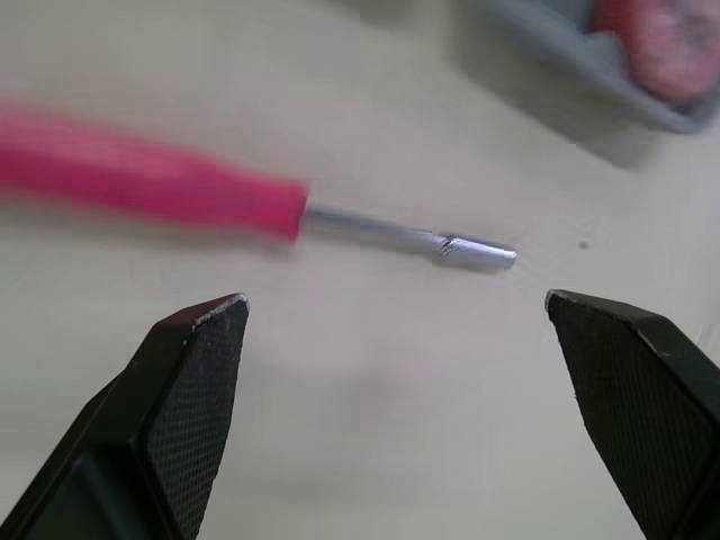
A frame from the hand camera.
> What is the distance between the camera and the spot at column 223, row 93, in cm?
11.8
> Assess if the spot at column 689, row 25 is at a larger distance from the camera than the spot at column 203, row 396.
Yep.
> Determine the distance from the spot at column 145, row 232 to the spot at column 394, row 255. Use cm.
7.7
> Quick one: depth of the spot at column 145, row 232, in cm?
11.8
